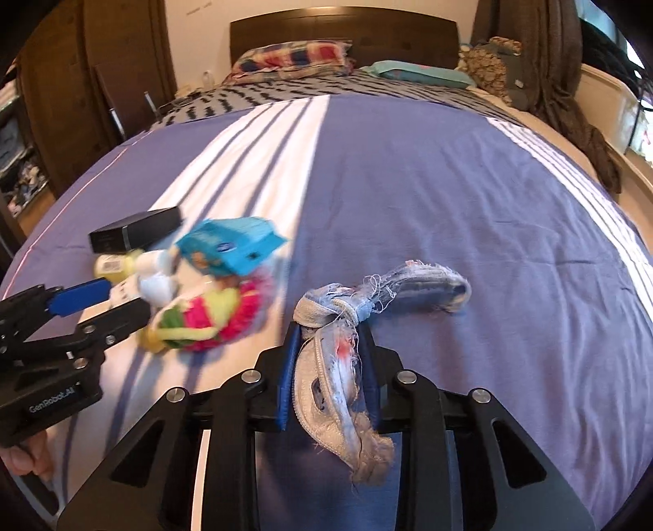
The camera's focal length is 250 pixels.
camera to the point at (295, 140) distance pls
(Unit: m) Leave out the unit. 0.332
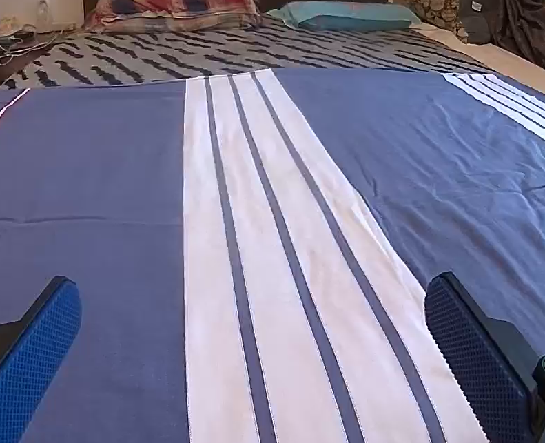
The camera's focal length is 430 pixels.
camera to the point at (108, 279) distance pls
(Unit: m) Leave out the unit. 0.360
